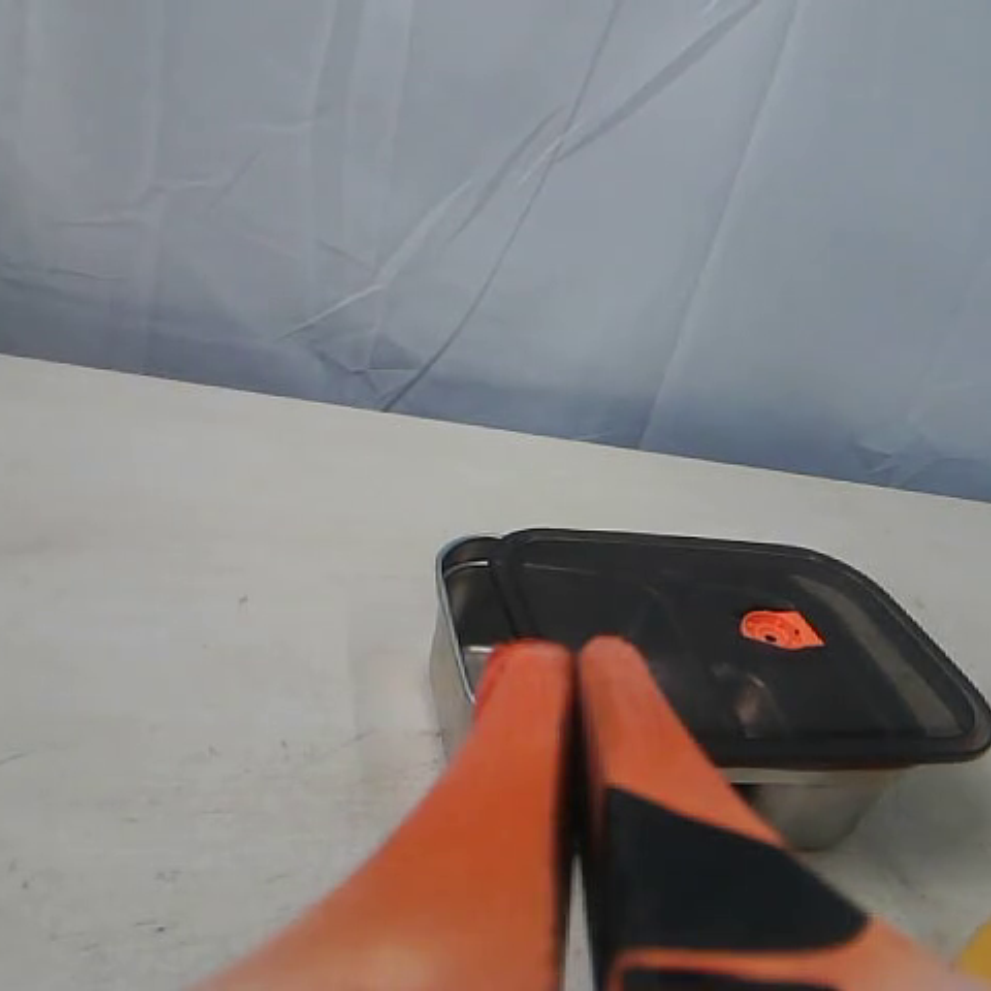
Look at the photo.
Side offset from my fingertips to the lunch box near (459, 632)? Measure in centimetres.
4.6 to the left
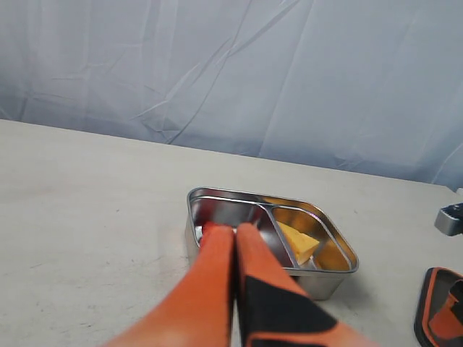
Side offset from my fingertips to the box near (340, 277)? Measure in centimetres.
13.3 to the right
